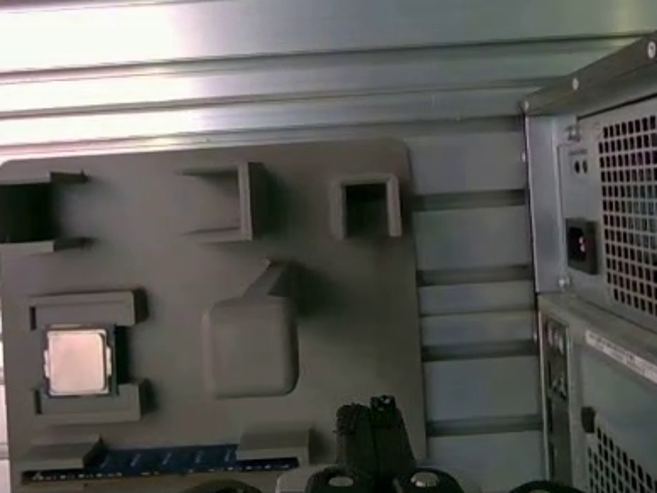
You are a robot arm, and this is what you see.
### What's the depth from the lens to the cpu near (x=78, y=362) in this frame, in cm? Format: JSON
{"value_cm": 33.6}

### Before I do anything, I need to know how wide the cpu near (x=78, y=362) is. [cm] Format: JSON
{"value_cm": 3.4}

